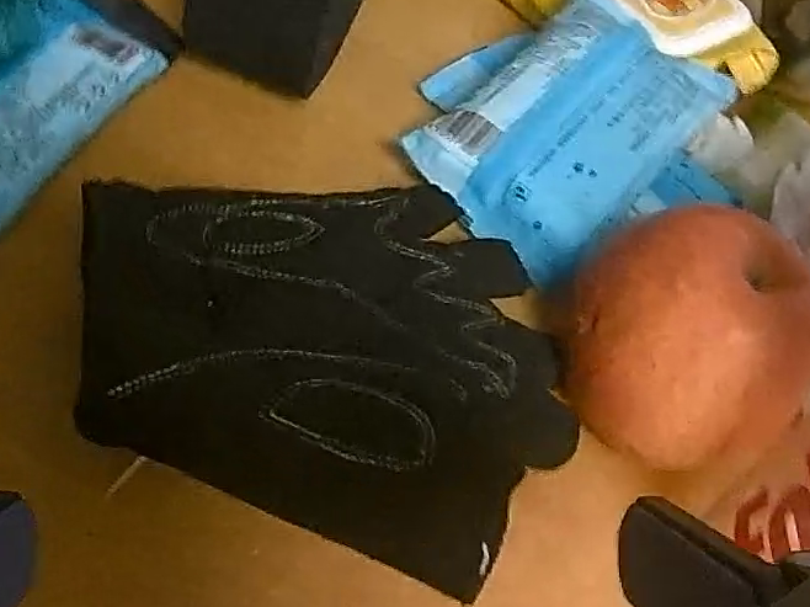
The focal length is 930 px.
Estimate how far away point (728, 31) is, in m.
0.358
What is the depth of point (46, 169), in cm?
25.4
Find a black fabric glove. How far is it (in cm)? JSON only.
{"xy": [324, 361], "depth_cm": 21.8}
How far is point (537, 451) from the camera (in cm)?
23.9
